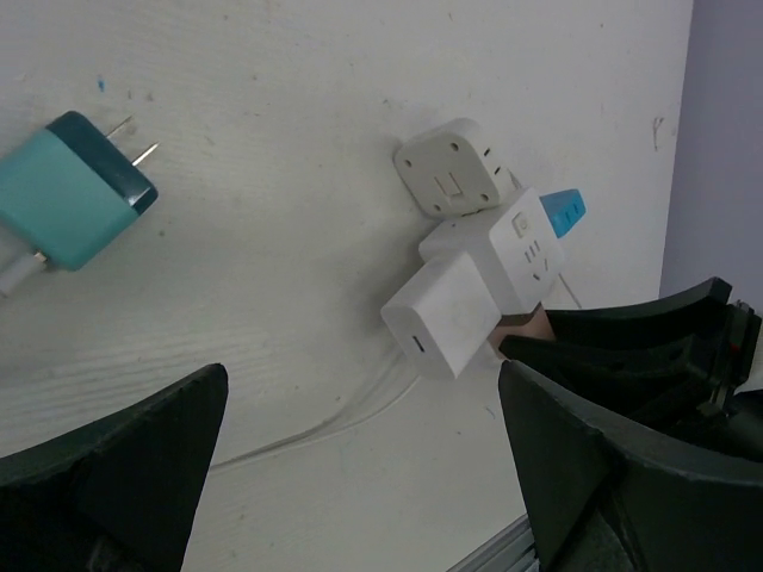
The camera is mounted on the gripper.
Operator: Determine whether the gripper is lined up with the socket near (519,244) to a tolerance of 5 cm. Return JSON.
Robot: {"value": false}
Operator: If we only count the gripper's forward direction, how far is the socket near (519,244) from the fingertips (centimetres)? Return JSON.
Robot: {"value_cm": 12.0}
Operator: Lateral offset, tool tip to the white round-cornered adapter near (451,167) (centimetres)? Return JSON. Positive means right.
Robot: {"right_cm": 4.6}
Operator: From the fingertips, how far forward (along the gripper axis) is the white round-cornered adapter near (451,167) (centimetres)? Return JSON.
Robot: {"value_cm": 15.5}
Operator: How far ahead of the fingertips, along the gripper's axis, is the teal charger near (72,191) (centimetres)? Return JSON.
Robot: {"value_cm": 5.4}
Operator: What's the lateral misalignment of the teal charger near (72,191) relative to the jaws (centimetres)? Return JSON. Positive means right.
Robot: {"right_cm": -10.3}
